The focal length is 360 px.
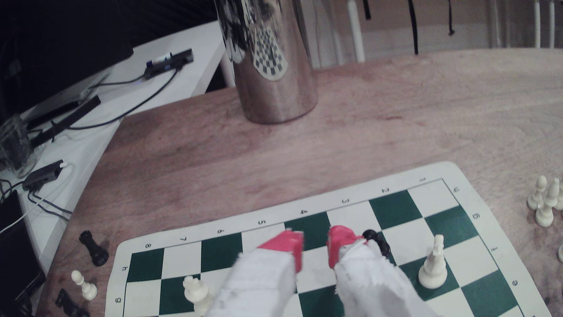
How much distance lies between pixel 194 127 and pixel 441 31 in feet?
4.48

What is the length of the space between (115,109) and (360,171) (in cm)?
50.6

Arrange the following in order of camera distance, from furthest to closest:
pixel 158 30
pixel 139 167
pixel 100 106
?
pixel 158 30 → pixel 100 106 → pixel 139 167

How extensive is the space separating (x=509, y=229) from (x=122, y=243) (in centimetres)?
35.1

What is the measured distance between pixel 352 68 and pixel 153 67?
0.42 meters

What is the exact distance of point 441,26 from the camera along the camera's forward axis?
55.63 inches

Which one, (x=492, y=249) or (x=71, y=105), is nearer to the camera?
(x=492, y=249)

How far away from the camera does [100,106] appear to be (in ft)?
2.12

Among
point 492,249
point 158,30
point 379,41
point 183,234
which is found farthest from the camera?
point 379,41

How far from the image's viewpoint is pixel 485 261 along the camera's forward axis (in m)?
0.23

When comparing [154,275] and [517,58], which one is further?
[517,58]

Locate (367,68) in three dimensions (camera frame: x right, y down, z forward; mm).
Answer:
(110, -149, 530)

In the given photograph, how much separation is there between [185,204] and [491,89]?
41.7 centimetres

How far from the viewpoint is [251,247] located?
28.4cm

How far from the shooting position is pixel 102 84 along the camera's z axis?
2.584 feet

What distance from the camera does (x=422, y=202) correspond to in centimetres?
28.9

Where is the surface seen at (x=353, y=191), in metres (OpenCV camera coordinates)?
(0.051, 0.023, 0.317)

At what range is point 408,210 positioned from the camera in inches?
11.23

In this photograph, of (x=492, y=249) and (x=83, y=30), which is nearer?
(x=492, y=249)

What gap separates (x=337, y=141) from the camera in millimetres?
385

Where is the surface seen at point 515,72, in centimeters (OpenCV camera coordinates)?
(35.5, -15.0, 46.0)

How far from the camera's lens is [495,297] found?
0.647ft

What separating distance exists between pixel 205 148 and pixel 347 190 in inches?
7.48
